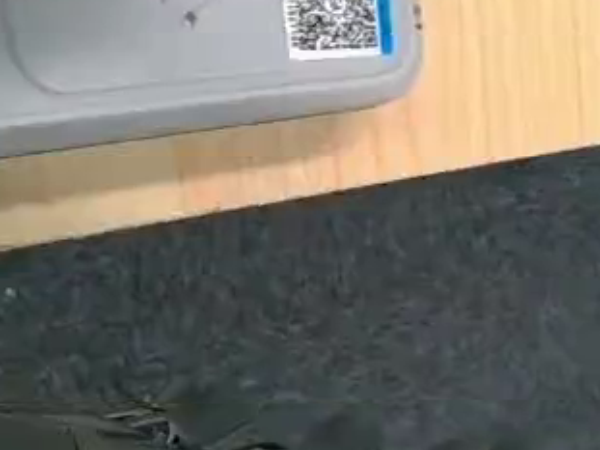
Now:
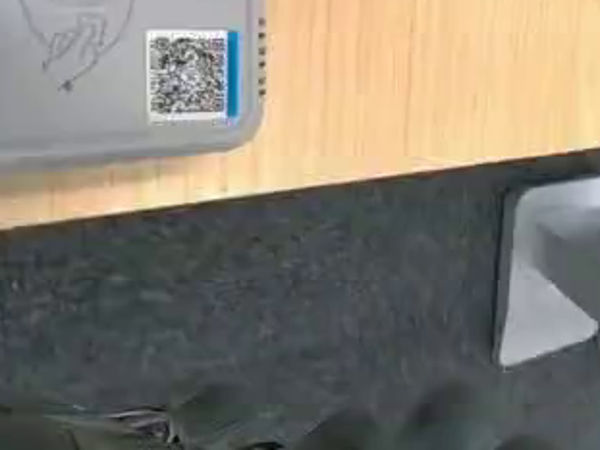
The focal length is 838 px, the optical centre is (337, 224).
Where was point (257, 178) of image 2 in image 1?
[416, 154]
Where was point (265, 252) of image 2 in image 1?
[396, 338]
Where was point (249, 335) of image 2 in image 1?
[390, 428]
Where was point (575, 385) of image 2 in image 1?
out of view
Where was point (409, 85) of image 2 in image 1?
[576, 39]
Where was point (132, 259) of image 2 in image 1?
[261, 359]
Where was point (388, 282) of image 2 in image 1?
[530, 360]
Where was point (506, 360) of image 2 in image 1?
out of view
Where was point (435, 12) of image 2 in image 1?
out of view
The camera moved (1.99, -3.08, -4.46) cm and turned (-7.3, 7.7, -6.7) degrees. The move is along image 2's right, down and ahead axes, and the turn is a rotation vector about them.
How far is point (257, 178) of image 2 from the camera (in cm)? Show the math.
Same point in image 1: (416, 154)
Lens distortion: small
Without the rotation = (416, 154) rotated by (7.3, -7.7, 6.7) degrees = (318, 49)
Parallax in y = 49 - 178 = -129 px
Pixels from centre = 49 - 224 = -175 px
Depth = (focal length * move down - pixels from centre * move ahead) / parallax = (838 * (-3.08) - (-175) * (-4.46)) / (-129) = (-2581.04 - 780.5) / (-129) = -3361.54 / (-129) = 26.1 cm
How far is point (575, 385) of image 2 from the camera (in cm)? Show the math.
Same point in image 1: out of view, so can't triangulate
Depth by eye: about 171.1 cm
